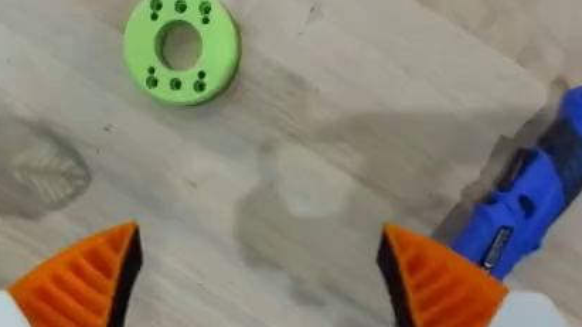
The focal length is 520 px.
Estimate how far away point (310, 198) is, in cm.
42.8
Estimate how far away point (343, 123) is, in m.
0.414
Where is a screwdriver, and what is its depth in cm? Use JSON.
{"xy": [533, 188], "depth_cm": 36.9}
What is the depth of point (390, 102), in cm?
40.7
